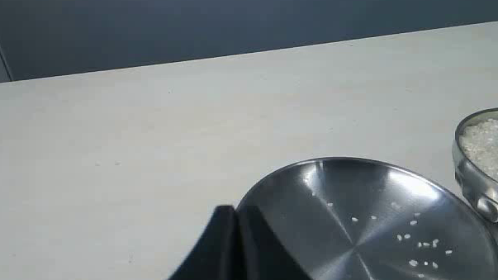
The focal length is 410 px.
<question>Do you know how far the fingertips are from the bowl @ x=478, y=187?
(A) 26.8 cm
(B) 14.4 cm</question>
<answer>A</answer>
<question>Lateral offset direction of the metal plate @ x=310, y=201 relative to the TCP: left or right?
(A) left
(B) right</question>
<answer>B</answer>
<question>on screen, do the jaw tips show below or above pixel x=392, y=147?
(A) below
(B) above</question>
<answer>A</answer>
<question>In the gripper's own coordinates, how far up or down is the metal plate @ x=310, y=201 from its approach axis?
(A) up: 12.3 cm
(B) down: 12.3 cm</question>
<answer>B</answer>
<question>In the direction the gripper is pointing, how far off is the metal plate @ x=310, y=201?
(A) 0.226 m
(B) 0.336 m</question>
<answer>A</answer>
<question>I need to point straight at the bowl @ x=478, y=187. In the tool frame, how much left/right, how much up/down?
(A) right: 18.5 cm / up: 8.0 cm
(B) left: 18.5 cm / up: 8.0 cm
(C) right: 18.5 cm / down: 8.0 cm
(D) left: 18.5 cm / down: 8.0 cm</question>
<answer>C</answer>
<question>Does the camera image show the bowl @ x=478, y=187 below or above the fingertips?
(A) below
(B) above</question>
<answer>B</answer>
